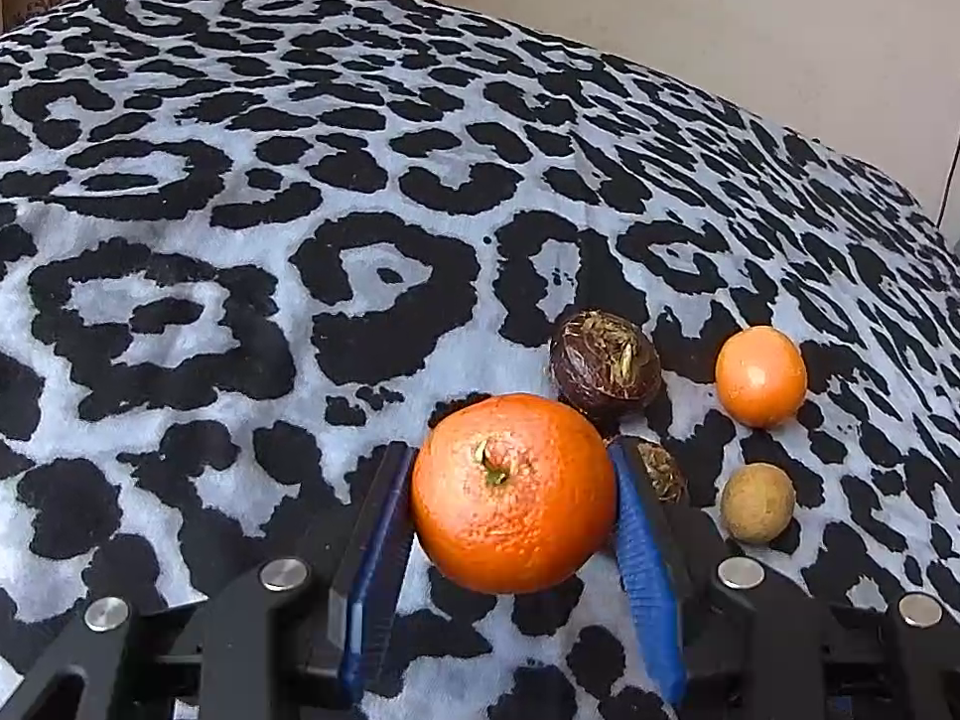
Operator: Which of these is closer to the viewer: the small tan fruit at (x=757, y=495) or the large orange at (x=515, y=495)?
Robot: The large orange.
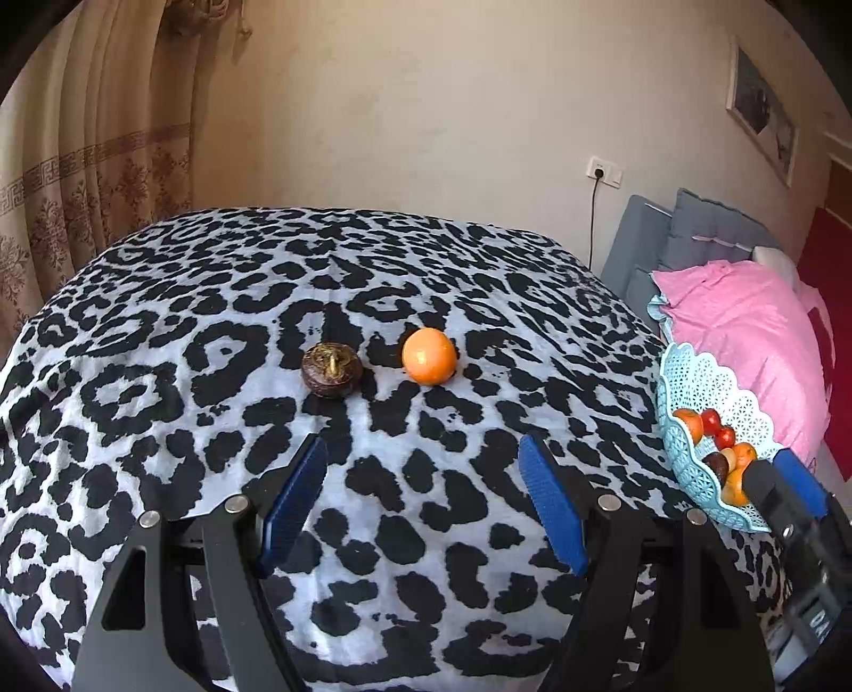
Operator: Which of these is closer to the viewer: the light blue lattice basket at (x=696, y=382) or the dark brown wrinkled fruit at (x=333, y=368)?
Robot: The dark brown wrinkled fruit.
